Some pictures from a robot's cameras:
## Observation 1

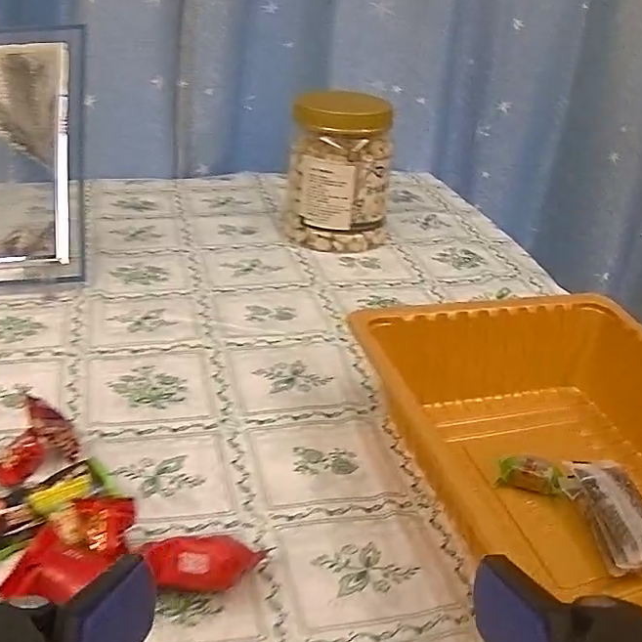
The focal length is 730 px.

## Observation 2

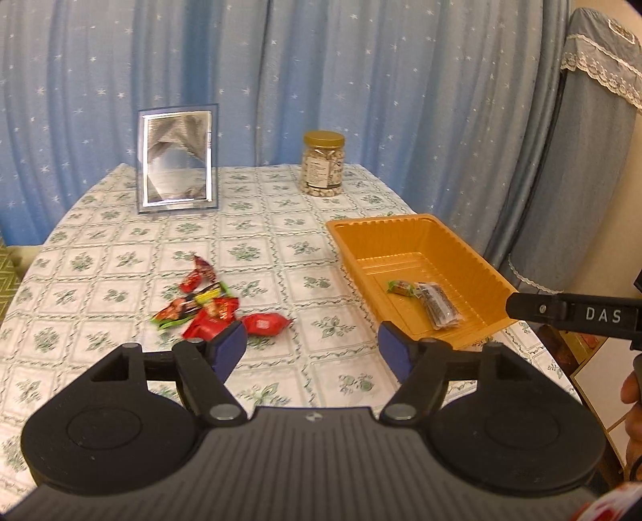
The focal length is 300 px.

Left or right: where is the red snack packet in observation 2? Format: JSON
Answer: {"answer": "left"}
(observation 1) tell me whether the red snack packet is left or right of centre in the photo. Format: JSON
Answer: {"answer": "left"}
